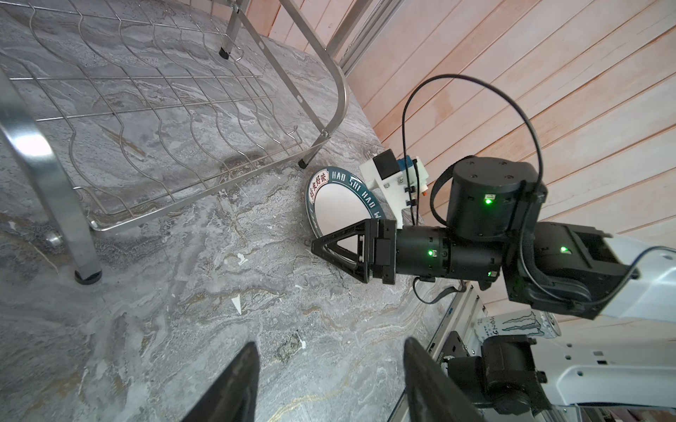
Camera-wise, the spot at pixel (481, 222) or the lettered plate at (340, 208), which is closer?
=> The spot at pixel (481, 222) sits closer.
Compute the depth of the spot at pixel (567, 95) in camera coordinates. No need to be exact.
=> It's about 50 cm away.
which is nearer, the spot at pixel (536, 260) or the spot at pixel (271, 217)
=> The spot at pixel (536, 260) is nearer the lens.
From the camera, how far is the spot at pixel (137, 310)? No need to be exact.
=> Roughly 21 cm.
Tell me whether the spot at pixel (216, 328) is closer to the camera than the spot at pixel (448, 133).
=> yes
